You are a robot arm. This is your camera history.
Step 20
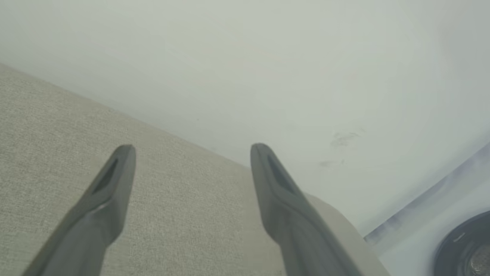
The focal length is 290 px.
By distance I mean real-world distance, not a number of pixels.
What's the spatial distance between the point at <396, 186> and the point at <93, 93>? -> Approximately 1.061 metres.
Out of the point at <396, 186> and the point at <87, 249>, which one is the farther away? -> The point at <396, 186>, it's more distant.
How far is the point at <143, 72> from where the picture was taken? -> Somewhere near 0.595 metres.
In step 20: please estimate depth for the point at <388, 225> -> It's 1.264 metres away.
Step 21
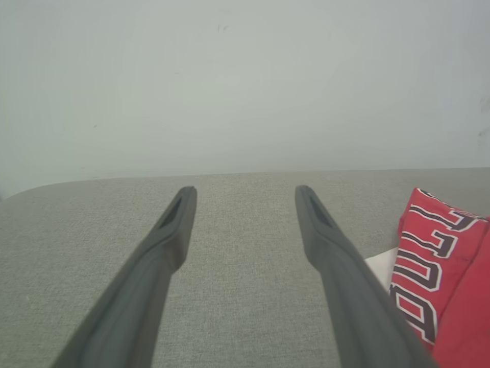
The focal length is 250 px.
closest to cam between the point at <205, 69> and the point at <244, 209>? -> The nearer one is the point at <244, 209>.
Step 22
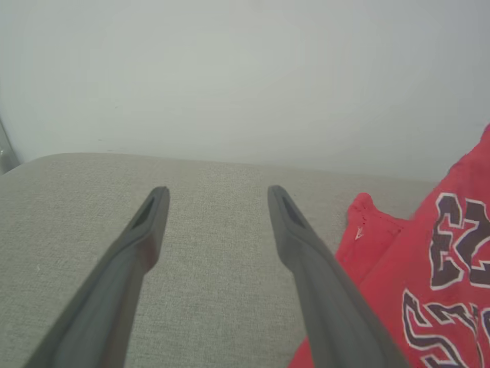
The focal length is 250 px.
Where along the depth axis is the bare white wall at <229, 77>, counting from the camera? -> The depth is 0.550 metres.
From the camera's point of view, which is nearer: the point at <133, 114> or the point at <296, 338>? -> Closer: the point at <296, 338>
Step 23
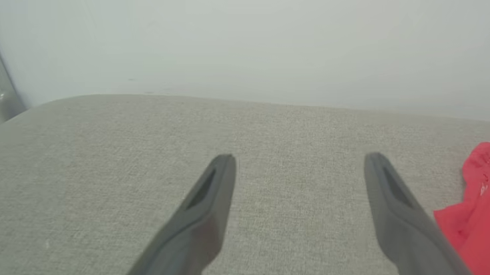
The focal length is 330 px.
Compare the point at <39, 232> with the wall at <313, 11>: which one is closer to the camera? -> It looks like the point at <39, 232> is nearer.
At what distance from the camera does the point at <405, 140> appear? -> 0.337 metres, roughly.
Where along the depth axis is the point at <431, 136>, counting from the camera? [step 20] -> The point at <431, 136> sits about 1.021 metres away.
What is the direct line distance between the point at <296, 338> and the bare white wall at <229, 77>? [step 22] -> Approximately 0.509 metres.
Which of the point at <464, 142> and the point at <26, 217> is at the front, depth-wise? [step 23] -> The point at <26, 217> is nearer the lens.
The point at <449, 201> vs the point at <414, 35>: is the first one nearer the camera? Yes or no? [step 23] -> Yes.
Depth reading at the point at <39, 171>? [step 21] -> Approximately 0.668 metres.
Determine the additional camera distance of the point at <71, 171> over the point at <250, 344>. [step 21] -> Depth difference is 0.469 metres.
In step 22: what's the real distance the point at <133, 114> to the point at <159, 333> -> They're about 0.548 metres apart.
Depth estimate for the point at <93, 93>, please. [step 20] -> It's 0.585 metres away.
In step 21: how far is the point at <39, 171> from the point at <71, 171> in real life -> Approximately 0.084 metres.
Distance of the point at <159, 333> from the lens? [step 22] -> The camera is 0.187 metres from the point at <159, 333>.
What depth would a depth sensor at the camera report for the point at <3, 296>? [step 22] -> It's about 0.193 metres away.
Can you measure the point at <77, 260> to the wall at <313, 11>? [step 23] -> 0.484 metres or so.
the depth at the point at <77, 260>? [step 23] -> Somewhere near 0.239 metres.
